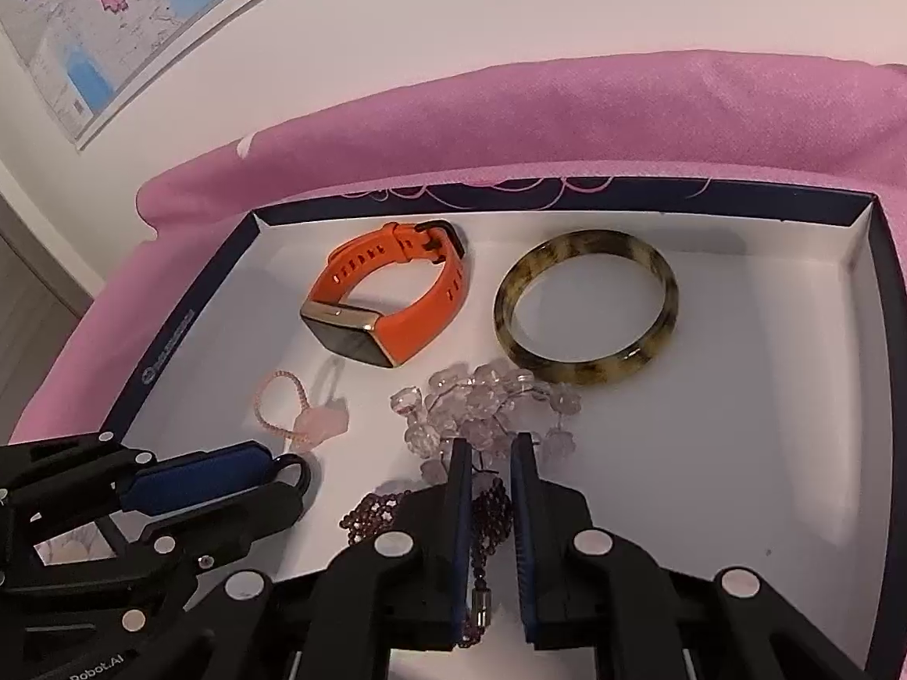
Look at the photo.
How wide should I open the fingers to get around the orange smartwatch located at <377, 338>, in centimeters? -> roughly 6.7 cm
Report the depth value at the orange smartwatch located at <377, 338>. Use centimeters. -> roughly 15.9 cm
